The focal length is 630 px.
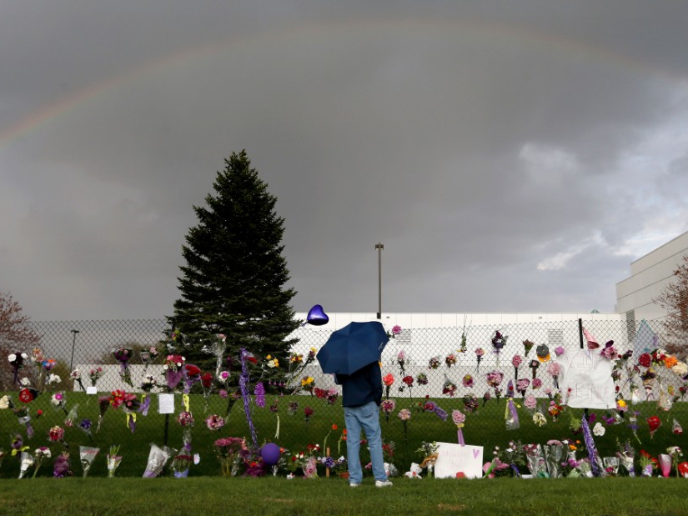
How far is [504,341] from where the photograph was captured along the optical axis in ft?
31.3

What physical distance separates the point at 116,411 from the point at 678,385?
10267mm

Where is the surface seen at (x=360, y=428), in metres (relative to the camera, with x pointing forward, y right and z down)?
(6.80, 0.18, 1.85)

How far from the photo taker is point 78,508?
5.83 metres

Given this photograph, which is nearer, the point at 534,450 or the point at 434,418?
the point at 534,450

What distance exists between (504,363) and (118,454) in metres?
19.0

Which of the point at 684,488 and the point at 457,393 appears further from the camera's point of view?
the point at 457,393

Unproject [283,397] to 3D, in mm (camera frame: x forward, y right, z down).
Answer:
(12085, -1170, 2683)

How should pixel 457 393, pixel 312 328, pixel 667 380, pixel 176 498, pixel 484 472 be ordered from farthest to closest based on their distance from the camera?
pixel 312 328 → pixel 457 393 → pixel 667 380 → pixel 484 472 → pixel 176 498

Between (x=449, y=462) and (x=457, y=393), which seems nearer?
(x=449, y=462)

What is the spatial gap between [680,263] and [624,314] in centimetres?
834

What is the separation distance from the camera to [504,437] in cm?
968

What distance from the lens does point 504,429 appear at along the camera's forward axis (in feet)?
33.3

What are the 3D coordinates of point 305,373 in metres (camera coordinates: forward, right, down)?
(22.04, -1.34, 4.05)

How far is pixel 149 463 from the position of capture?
26.2ft

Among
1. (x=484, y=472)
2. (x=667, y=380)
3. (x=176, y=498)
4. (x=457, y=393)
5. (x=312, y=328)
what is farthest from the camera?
(x=312, y=328)

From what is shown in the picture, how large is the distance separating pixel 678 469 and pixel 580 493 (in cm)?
265

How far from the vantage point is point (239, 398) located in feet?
31.3

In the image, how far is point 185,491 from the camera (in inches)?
255

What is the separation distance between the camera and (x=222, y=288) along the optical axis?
25547mm

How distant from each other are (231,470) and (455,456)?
9.43 ft

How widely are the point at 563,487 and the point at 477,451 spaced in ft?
5.32

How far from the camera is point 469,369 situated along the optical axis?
22514mm
